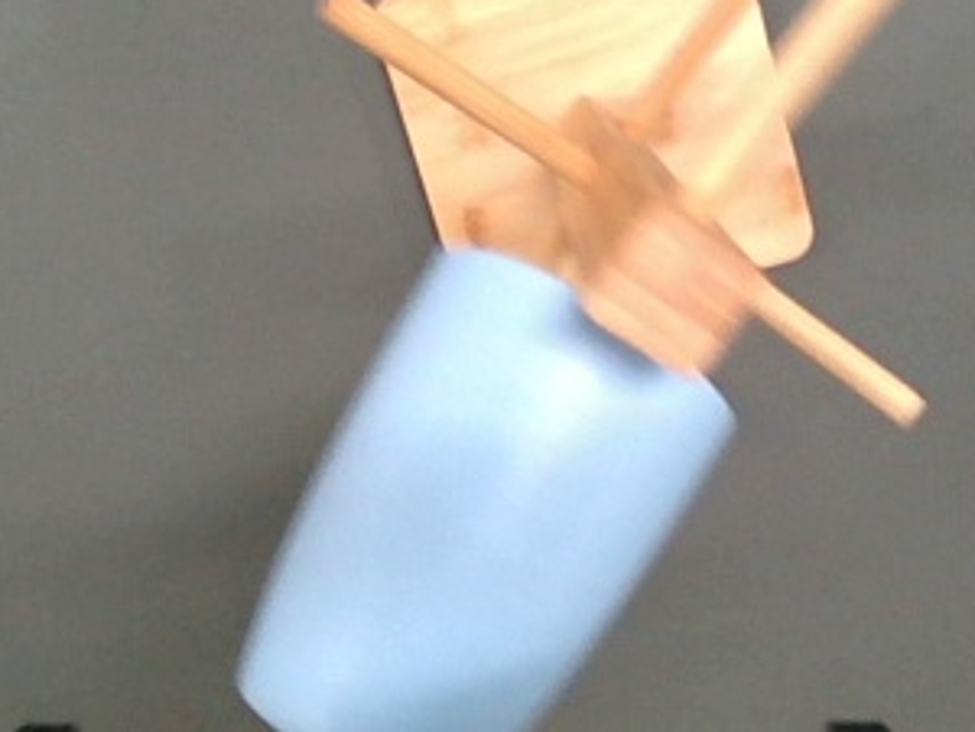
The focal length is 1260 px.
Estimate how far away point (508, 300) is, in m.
0.261
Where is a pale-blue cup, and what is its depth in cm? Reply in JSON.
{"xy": [515, 463], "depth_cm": 25.3}
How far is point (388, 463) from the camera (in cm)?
26.3
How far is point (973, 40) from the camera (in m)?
0.553
